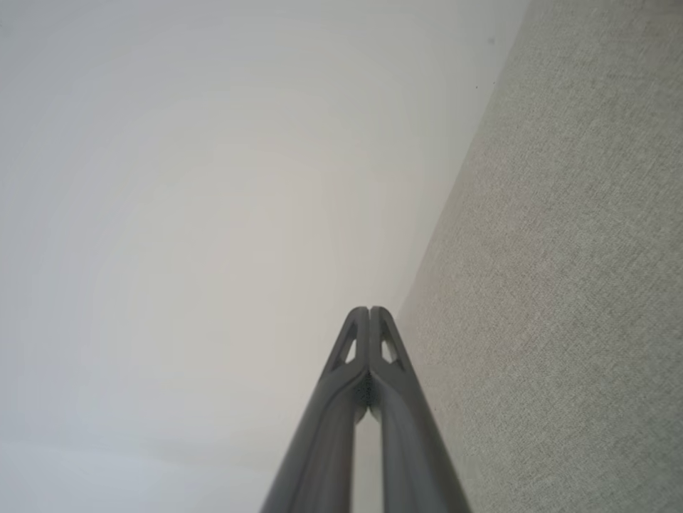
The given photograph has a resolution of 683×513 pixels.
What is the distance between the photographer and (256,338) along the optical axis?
2.520ft

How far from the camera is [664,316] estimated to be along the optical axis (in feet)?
0.426

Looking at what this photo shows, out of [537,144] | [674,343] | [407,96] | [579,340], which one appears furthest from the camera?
[407,96]

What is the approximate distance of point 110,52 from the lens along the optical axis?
515 millimetres

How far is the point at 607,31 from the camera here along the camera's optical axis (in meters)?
0.187

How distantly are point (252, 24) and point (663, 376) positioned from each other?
0.600 m

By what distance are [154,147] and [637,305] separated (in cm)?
63.2

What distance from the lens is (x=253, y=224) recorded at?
0.652 m

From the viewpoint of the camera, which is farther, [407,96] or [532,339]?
[407,96]

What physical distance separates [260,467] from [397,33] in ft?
3.420

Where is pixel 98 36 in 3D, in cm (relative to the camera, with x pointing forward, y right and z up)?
(50.6, -34.5, 31.2)

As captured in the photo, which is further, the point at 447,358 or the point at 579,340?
the point at 447,358

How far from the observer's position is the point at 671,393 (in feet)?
0.404

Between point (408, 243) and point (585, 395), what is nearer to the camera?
point (585, 395)

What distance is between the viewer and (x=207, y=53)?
0.523 m

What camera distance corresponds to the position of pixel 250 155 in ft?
1.959

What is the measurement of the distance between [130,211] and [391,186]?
0.436m

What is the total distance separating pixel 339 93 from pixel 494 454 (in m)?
0.523

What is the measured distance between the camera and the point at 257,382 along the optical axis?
0.827m

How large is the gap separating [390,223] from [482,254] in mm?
385

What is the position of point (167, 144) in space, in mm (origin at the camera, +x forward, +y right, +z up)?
(576, -277, 178)

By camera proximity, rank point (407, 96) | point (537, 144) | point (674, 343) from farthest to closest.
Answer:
point (407, 96) → point (537, 144) → point (674, 343)

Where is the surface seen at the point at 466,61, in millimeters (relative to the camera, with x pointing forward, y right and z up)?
(528, 193, 301)
